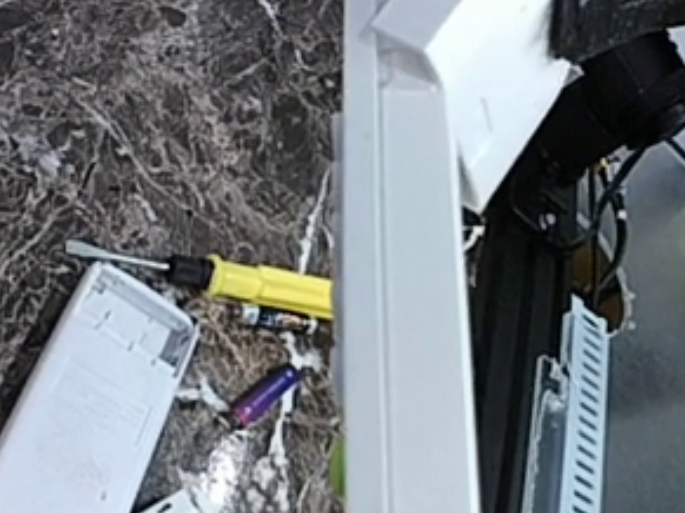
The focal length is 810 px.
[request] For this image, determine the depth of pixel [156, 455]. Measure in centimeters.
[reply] 31.4
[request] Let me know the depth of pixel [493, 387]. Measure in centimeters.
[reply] 46.1
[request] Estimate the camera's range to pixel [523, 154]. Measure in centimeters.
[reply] 57.7
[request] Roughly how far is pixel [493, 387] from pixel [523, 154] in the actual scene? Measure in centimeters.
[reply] 19.6
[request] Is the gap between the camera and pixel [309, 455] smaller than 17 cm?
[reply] No
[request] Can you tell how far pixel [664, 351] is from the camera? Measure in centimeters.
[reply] 60.6
